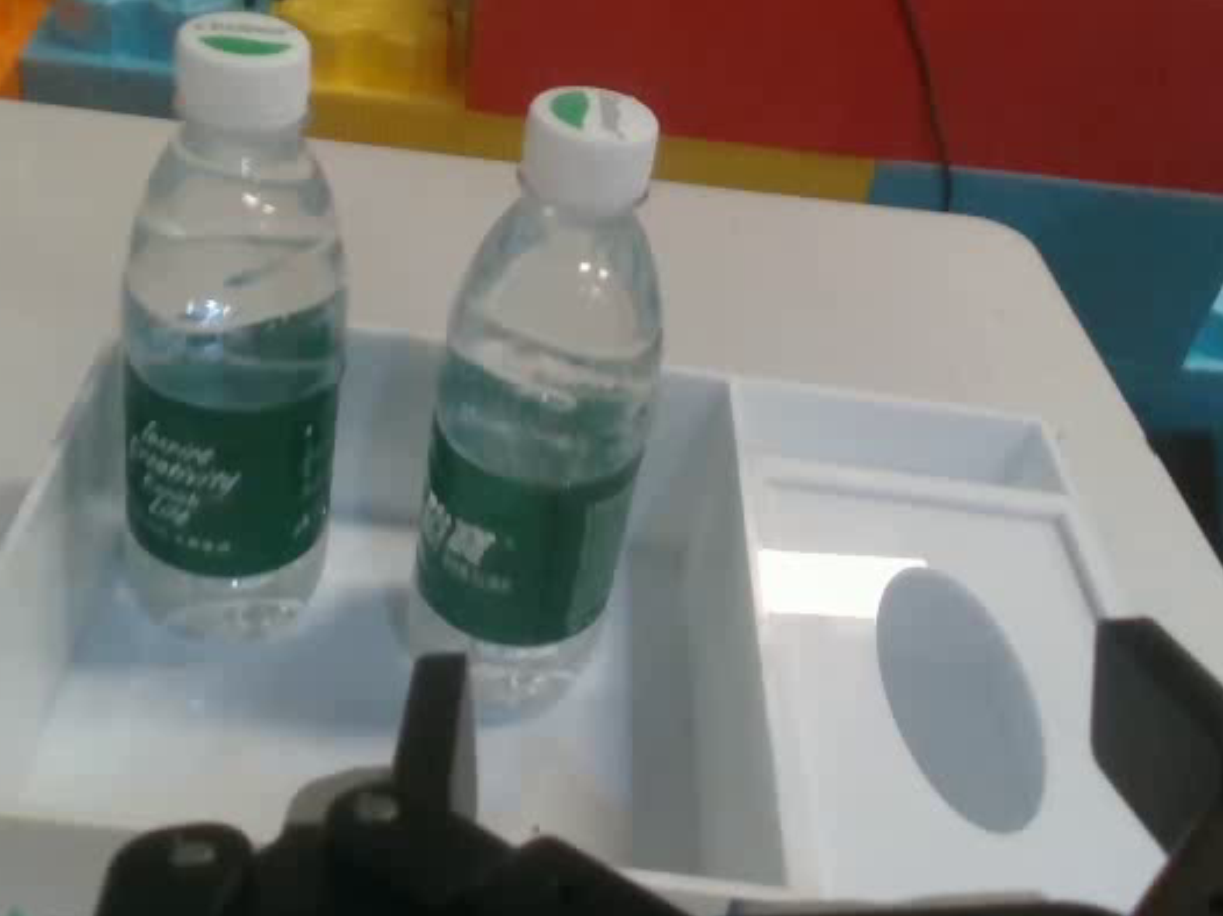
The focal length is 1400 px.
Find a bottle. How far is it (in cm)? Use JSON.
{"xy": [233, 277], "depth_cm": 35.5}
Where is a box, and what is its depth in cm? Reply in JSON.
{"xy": [731, 759], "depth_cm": 37.4}
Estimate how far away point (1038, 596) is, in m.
0.404
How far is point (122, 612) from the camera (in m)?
0.439
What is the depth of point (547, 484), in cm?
37.4
